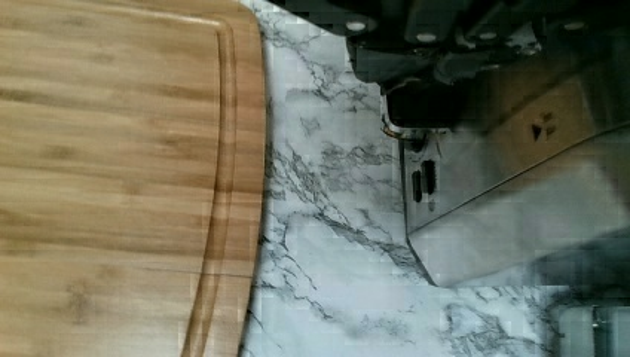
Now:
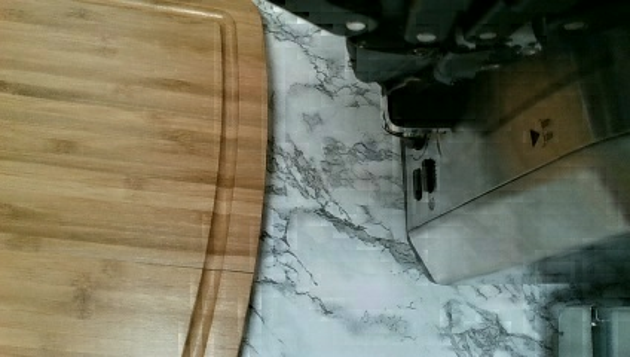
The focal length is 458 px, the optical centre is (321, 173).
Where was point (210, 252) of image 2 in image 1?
[208, 256]
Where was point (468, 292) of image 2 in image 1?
[468, 295]
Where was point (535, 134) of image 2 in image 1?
[537, 129]
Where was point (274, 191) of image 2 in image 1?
[272, 195]
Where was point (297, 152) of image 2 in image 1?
[296, 157]
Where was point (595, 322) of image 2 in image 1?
[596, 323]
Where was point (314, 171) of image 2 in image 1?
[312, 176]
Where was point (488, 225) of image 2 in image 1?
[488, 223]
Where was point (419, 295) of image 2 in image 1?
[419, 298]
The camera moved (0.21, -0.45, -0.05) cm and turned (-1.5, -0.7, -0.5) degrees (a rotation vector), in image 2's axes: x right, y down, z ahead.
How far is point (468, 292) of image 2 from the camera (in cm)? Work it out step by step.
In image 1: (468, 295)
Lens distortion: small
Corrected for the turn = (468, 295) rotated by (1.5, 0.7, 0.5) degrees = (472, 284)
Shift in y = 284 - 292 = -8 px, too small to triangulate
Depth by eye ≈ 26.7 cm
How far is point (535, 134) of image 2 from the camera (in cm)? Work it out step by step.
In image 1: (537, 129)
Lens distortion: small
Corrected for the turn = (537, 129) rotated by (1.5, 0.7, 0.5) degrees = (545, 119)
Shift in y = 119 - 134 = -15 px
Pixels from centre = 119 - 173 = -54 px
Depth = (focal length × move down - pixels from centre × move ahead) / shift = (458 × (-0.45) - (-54) × (-0.05)) / (-15) = (-206.1 - 2.7) / (-15) = -208.8 / (-15) = 13.9 cm
